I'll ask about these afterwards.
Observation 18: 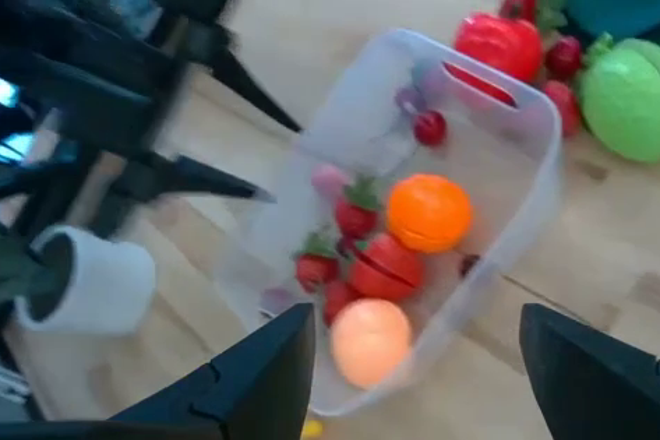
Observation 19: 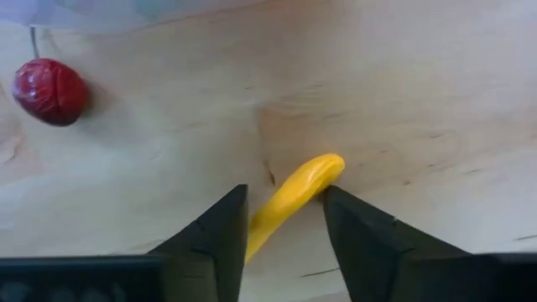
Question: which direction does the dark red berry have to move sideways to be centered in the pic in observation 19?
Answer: right

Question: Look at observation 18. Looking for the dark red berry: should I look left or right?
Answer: right

